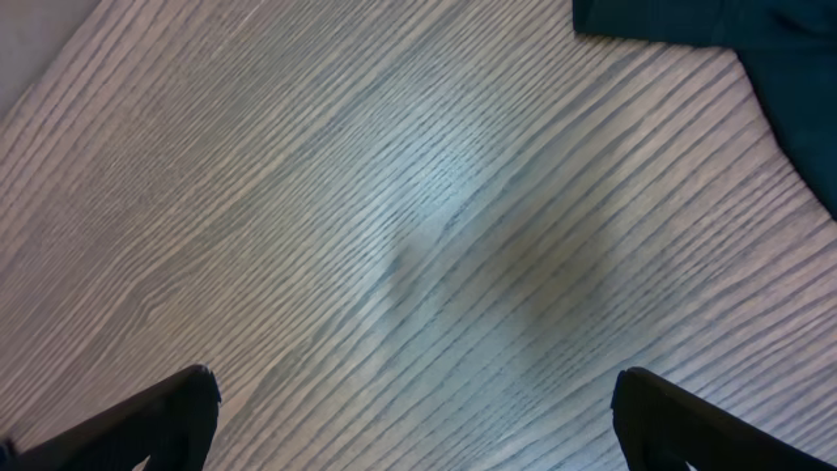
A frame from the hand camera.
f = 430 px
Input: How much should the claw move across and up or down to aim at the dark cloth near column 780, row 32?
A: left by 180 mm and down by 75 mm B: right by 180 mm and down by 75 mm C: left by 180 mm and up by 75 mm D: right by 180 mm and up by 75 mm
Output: D
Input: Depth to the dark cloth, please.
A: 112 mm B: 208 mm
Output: B
